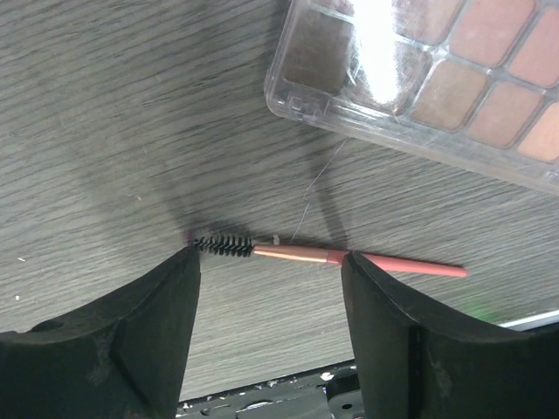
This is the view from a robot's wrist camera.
I'm trying to tell which is farther from the camera, the point at (534, 176) or the point at (482, 381).
the point at (534, 176)

In this picture, how far from the camera is the point at (527, 346)? Give it in cm. A rough figure will do.
4 cm

Let me know the depth of the point at (141, 90). Give it in cm. A rough figure will do.
11 cm

The point at (58, 89) nearer to the lens than the point at (48, 305)?
yep

How far is the point at (482, 381) located from the point at (534, 176)? Give it in cm. A rough figure will do.
11 cm

What depth does the camera see the point at (54, 217) at? Give it in cm. A rough figure will do.
13 cm

